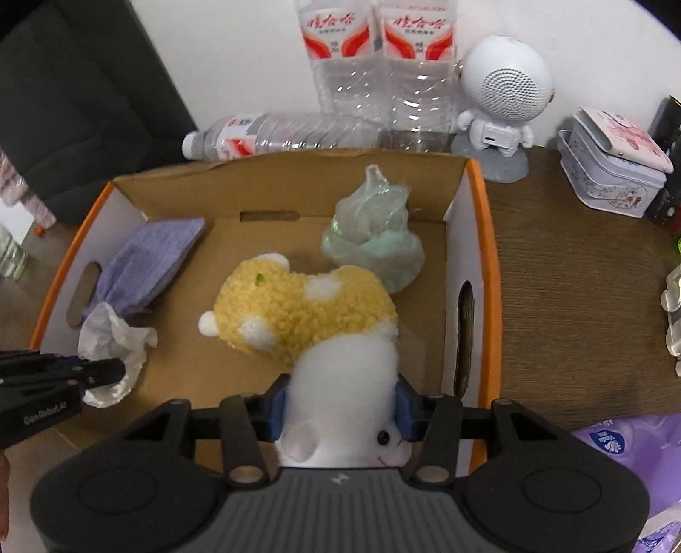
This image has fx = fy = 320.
Prompt: Depth order question: does the crumpled greenish plastic bag at <375, 238> come after the yellow-and-white plush toy at <307, 315> going away from the camera?
Response: Yes.

Prompt: Checking: how far is the open cardboard box at <297, 169> from my camera right now in cm? Roughly is fine.
Response: About 21 cm from the camera.

Prompt: Find the depth of the crumpled white tissue at <110, 340>. Answer in cm. Roughly is fine.
Response: 19 cm or so.

Prompt: Which is nearest the camera out of the purple cloth at <149, 260> and point <540, 131>?
Response: The purple cloth at <149, 260> is in front.

Prompt: i need the depth for the white robot-shaped speaker at <502, 98>
Answer in cm. Roughly is fine.
Response: I'd say 19 cm.

Prompt: Please estimate how far the white robot-shaped speaker at <502, 98> lies from point <127, 306>. Answer in cm. Roughly is fine.
Response: Best guess: 34 cm.

